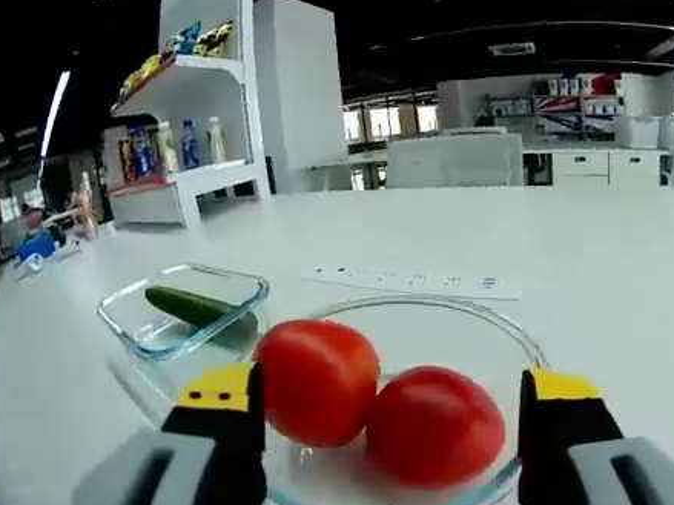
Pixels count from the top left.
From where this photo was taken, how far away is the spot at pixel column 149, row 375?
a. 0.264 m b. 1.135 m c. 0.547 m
a
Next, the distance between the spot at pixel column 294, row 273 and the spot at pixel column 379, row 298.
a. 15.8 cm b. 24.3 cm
a
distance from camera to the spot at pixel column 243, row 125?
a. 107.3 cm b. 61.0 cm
a
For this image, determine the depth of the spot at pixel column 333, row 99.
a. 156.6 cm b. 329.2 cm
b
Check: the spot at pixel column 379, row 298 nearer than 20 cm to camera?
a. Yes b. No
b
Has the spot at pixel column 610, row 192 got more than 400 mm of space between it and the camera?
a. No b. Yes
b
